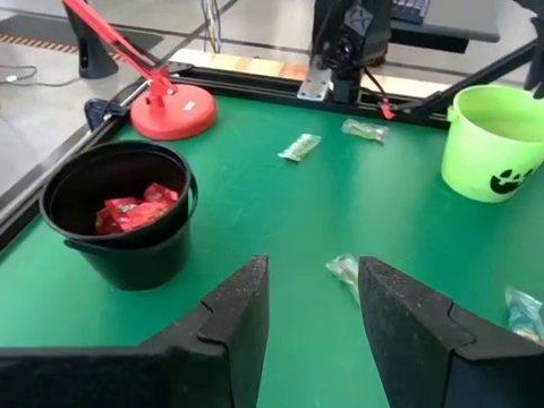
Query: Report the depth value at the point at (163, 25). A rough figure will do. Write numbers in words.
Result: Three hundred twenty-two centimetres
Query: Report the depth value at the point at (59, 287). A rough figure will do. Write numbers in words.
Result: Forty-two centimetres
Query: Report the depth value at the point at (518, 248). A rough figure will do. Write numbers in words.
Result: Forty-six centimetres
